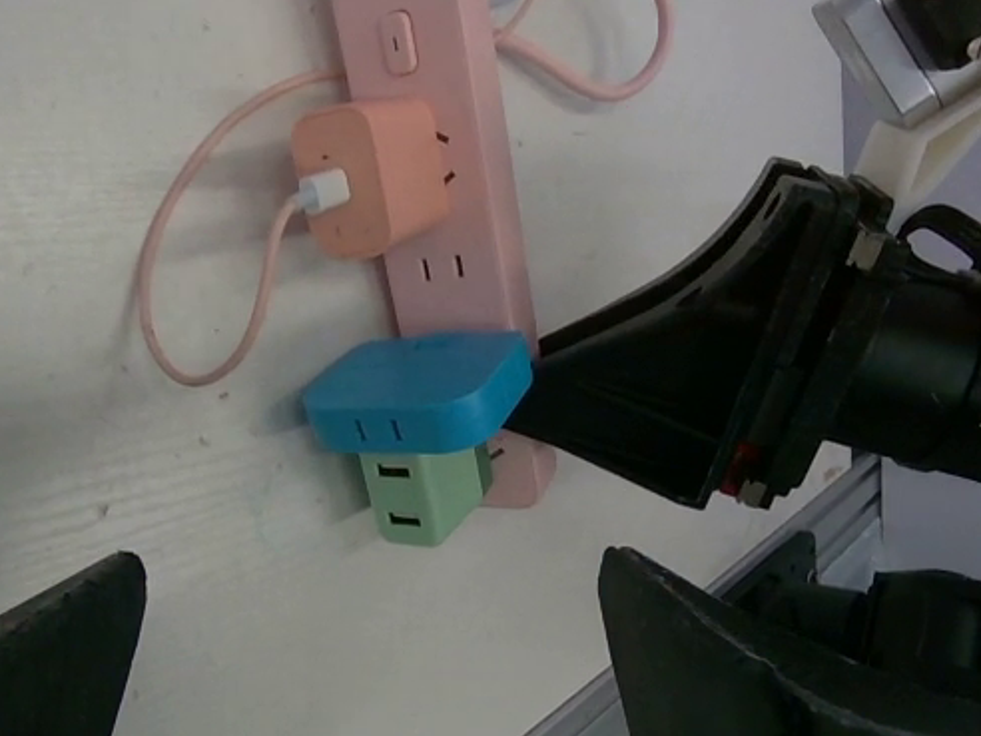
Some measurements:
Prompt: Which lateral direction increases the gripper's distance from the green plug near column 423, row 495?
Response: Left

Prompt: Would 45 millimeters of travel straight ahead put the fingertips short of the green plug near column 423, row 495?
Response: Yes

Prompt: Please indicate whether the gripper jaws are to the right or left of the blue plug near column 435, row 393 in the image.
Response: Left

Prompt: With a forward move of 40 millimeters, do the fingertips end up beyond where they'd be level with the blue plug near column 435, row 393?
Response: No

